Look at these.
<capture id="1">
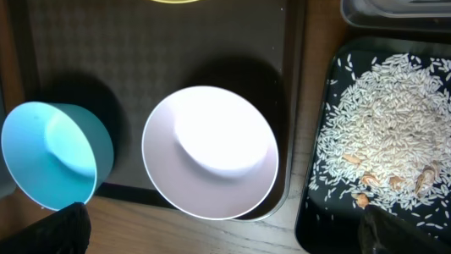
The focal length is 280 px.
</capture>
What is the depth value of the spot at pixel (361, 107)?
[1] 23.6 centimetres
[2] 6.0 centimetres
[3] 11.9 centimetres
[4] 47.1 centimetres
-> 1
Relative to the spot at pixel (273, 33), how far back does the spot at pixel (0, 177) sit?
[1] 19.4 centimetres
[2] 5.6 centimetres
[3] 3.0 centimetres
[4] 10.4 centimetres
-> 4
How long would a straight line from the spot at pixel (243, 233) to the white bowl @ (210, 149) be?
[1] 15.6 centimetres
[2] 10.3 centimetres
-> 2
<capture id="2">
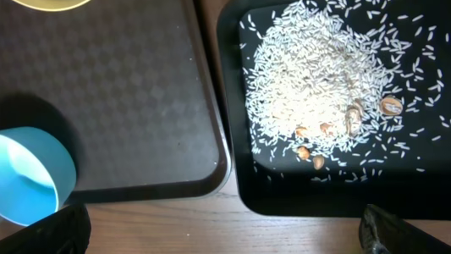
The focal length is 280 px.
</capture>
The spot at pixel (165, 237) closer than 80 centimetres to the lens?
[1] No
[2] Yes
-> 2
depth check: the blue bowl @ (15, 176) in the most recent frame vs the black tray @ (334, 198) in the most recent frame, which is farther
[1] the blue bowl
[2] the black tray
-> 1
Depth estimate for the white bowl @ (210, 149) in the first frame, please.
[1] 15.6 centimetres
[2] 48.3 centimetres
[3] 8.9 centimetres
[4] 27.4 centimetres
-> 4
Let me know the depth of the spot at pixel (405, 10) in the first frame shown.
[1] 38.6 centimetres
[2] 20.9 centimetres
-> 2
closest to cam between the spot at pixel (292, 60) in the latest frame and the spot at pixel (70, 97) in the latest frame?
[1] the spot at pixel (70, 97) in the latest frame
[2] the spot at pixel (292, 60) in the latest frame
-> 2
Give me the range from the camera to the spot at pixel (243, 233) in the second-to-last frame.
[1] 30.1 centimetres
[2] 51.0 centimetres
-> 1
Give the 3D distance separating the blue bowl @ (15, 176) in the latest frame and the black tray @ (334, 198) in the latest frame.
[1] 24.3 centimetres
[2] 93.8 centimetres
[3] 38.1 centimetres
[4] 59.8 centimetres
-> 3
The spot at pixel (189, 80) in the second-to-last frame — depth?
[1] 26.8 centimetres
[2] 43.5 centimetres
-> 1
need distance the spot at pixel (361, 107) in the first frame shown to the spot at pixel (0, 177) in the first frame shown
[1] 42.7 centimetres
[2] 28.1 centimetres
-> 1
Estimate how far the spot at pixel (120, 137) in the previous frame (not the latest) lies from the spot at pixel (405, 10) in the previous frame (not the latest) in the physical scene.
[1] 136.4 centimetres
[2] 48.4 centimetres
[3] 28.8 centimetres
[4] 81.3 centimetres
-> 3
